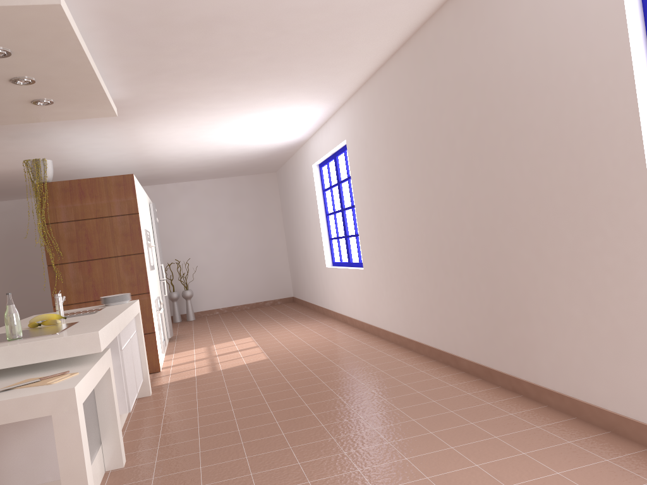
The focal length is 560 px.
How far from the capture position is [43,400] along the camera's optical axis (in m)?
2.15

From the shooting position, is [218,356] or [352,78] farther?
[218,356]

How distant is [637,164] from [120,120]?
4575 millimetres

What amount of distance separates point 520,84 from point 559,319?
1256 mm

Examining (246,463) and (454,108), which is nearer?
(246,463)

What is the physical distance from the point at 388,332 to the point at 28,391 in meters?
3.83

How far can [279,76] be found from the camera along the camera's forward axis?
4.70 m

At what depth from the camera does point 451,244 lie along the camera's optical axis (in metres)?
4.01

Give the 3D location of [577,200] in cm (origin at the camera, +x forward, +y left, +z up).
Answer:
(267, -121, 20)

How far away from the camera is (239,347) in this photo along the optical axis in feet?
21.1

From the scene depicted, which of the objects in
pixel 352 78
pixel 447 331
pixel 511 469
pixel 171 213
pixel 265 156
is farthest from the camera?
pixel 171 213

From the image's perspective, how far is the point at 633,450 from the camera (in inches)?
95.0

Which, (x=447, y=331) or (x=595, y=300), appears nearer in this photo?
(x=595, y=300)

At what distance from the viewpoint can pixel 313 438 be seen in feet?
10.2

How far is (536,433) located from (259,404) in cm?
192

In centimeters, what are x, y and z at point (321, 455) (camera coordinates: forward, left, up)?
(284, 1, -108)

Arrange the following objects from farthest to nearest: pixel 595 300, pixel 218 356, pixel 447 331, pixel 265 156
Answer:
1. pixel 265 156
2. pixel 218 356
3. pixel 447 331
4. pixel 595 300

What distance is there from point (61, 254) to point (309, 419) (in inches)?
129

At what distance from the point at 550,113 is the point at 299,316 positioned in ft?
20.1

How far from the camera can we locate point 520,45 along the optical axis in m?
2.93

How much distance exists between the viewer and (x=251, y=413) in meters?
3.73

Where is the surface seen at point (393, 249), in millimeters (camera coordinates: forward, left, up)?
(5139, -646, -61)

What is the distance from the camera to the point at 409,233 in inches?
187
